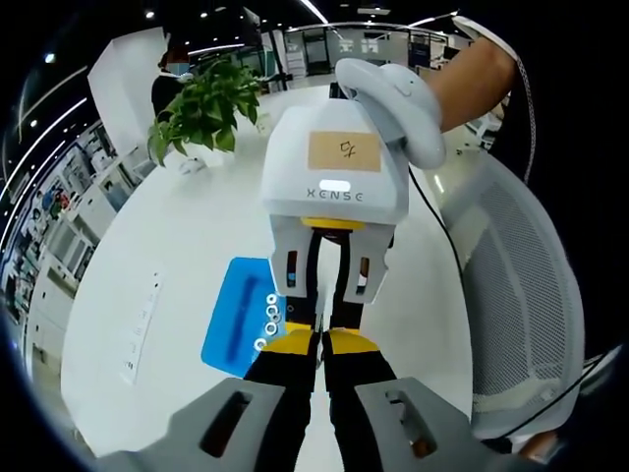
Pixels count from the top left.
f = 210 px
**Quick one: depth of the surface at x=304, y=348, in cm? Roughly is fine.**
9 centimetres

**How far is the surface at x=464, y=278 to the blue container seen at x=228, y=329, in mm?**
418 millimetres

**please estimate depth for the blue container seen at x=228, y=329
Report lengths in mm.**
266 millimetres

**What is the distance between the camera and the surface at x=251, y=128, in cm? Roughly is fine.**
82 centimetres

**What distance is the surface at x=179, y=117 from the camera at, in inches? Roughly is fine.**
16 inches

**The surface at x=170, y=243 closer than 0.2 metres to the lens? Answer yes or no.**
no

